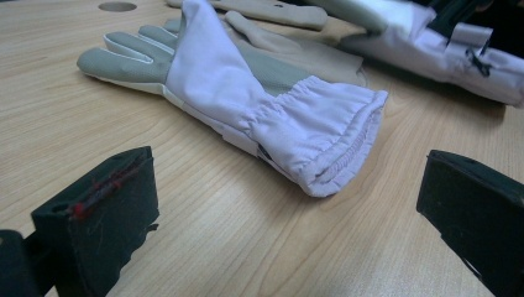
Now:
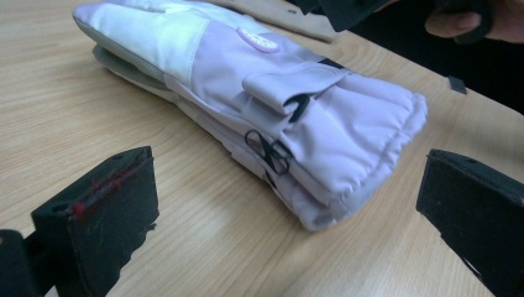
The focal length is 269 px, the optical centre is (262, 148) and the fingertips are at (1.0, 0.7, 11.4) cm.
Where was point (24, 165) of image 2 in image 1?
[14, 169]
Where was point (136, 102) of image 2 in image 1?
[126, 101]
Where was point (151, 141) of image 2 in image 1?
[144, 136]
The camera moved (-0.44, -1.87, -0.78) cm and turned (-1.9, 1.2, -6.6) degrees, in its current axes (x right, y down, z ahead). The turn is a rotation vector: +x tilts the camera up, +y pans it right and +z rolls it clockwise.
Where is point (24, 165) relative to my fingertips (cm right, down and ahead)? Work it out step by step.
Match in image 1: (14, 169)
Lens distortion: small
With the camera's turn undone = (14, 169) rotated by (1.9, -1.2, 6.6) degrees = (3, 131)
Shift in y = 131 − 165 = -34 px
Pixels from centre = 131 − 148 = -17 px
Depth = (focal length × move down − pixels from centre × move ahead) ÷ shift = (269 × (-1.87) − (-17) × (-0.78)) ÷ (-34) = (-503.03 − 13.26) ÷ (-34) = -516.29 ÷ (-34) = 15.2 cm
Right of the camera ≈ -13.6 cm
Down from the camera ≈ 0.9 cm
Offset = (right, down, depth) − fingertips = (-13.6, 0.9, 15.2) − (1.0, 0.7, 11.4) = (-14.6, 0.2, 3.8) cm
Would the fingertips close on that exact spot? no
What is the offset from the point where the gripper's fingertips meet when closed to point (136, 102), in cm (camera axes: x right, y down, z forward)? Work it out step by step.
Match in image 1: (126, 101)
Lens distortion: small
With the camera's turn undone = (126, 101) rotated by (1.9, -1.2, 6.6) degrees = (125, 75)
Shift in y = 75 − 102 = -27 px
Pixels from centre = 75 − 148 = -73 px
Depth = (focal length × move down − pixels from centre × move ahead) ÷ shift = (269 × (-1.87) − (-73) × (-0.78)) ÷ (-27) = (-503.03 − 56.94) ÷ (-27) = -559.97 ÷ (-27) = 20.7 cm
Right of the camera = (x − centre x) × depth ÷ focal length = (136 − 262) × 20.7 ÷ 269 = -9.7 cm
Down from the camera = (y − centre y) × depth ÷ focal length = (102 − 148) × 20.7 ÷ 269 = -3.5 cm
Offset = (right, down, depth) − fingertips = (-9.7, -3.5, 20.7) − (1.0, 0.7, 11.4) = (-10.7, -4.2, 9.3) cm
Would the fingertips close on that exact spot? no
